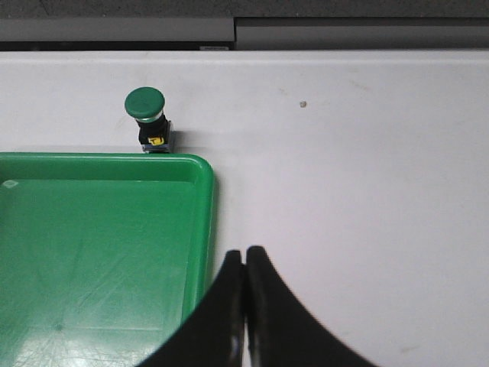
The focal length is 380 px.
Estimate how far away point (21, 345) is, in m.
0.322
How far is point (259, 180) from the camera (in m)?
0.405
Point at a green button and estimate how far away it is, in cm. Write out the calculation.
Location: (145, 102)
Endpoints: (125, 109), (163, 96)
Span in pixels = √((163 - 125)² + (109 - 96)²) = 40 px
Physical span ≈ 3.7 cm
Depth = focal length × physical span / span in pixels = 380 × 3.7 / 40 = 35.1 cm
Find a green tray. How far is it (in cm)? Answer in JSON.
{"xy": [105, 232], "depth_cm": 37.5}
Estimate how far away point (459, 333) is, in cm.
32.4
